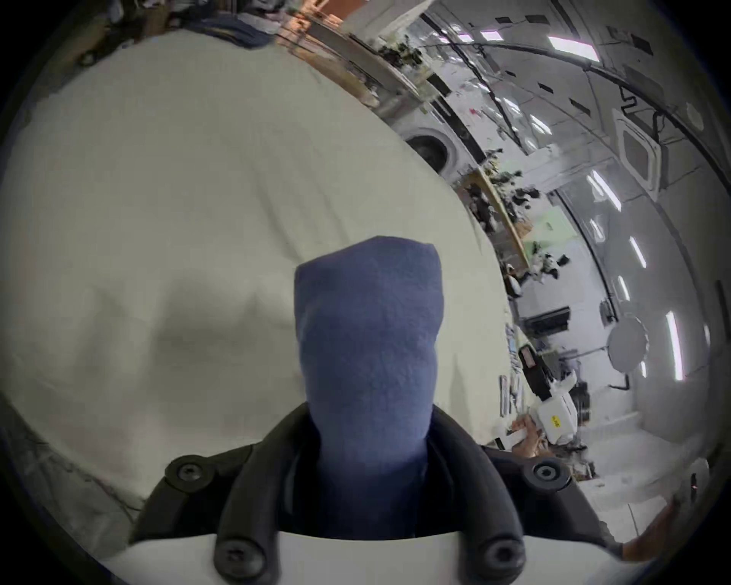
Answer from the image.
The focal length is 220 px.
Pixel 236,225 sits twenty-one centimetres from the camera.
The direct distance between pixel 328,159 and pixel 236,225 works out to twenty-four centimetres.
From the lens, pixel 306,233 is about twenty-seven centimetres away.
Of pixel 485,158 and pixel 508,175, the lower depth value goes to pixel 485,158.
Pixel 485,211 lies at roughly three hundred seventy-nine centimetres from the camera.
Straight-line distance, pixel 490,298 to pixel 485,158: one hundred five centimetres.
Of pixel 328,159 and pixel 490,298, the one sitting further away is pixel 490,298.
